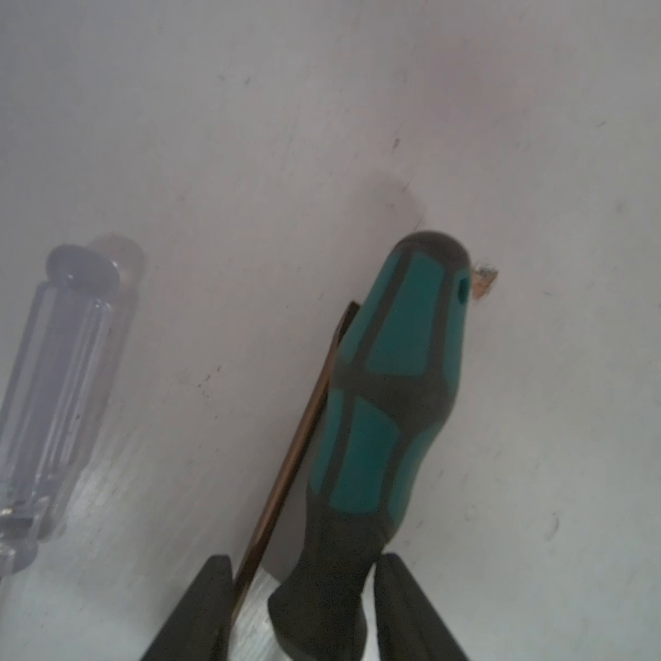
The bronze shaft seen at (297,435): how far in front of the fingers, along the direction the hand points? About 2.1 cm.
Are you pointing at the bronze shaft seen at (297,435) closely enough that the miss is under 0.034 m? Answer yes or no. Yes.
